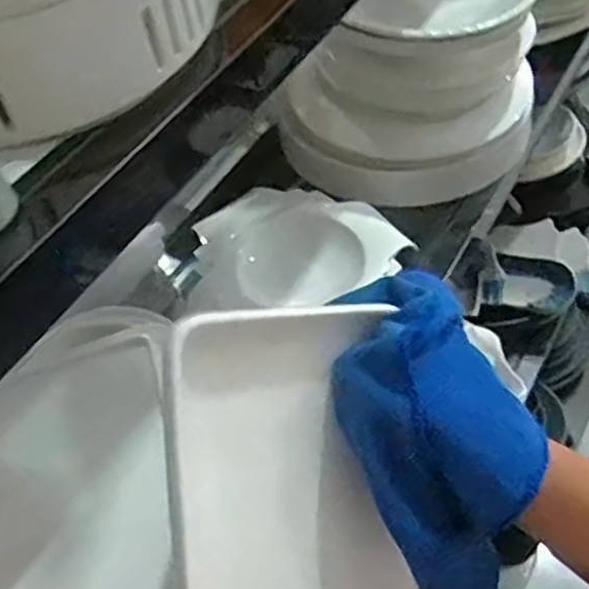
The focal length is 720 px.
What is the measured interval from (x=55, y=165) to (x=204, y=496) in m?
0.233

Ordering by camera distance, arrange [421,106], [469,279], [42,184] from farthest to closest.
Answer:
[469,279]
[421,106]
[42,184]

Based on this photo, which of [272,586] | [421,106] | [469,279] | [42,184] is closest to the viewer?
[272,586]

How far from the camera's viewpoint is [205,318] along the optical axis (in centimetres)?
33.3

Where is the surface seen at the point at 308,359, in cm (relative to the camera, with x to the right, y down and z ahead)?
(0.7, 3.4, 37.2)

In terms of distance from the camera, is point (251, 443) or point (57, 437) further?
point (57, 437)

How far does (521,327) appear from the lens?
1.149 metres

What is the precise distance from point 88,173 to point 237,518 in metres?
0.242

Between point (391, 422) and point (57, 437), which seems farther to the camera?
point (57, 437)

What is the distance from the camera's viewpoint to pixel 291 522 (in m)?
0.372

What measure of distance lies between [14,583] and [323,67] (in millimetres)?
628

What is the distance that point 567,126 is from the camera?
1.250m

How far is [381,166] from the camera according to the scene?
898mm

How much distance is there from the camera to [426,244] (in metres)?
0.931

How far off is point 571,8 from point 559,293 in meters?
0.424

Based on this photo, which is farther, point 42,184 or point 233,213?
point 233,213

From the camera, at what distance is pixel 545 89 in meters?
1.157

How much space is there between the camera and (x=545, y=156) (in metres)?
1.255

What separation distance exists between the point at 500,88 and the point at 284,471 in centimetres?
61.5

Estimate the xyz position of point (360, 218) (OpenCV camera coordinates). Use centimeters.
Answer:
(7.4, -8.4, 80.1)

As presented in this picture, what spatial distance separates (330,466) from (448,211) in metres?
0.590

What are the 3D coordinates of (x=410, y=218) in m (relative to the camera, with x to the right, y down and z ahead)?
(0.150, -0.098, 0.922)

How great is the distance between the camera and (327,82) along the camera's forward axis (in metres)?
0.865
